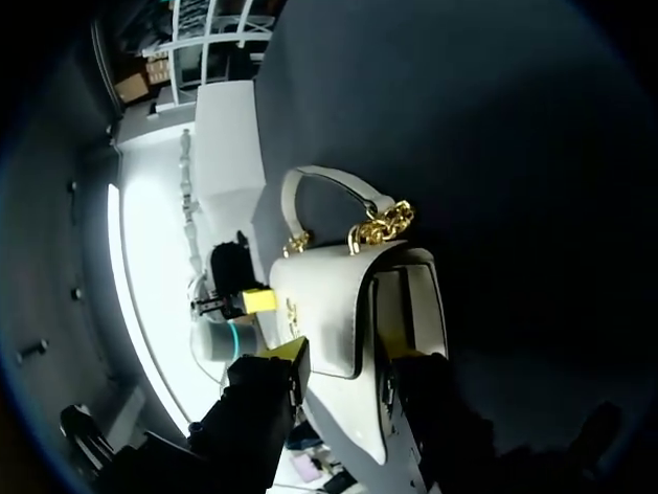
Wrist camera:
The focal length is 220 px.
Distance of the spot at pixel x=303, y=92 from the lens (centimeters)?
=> Approximately 20.7 cm.
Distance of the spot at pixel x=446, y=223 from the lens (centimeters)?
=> Approximately 9.9 cm.
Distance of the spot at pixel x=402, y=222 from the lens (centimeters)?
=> Approximately 11.3 cm.
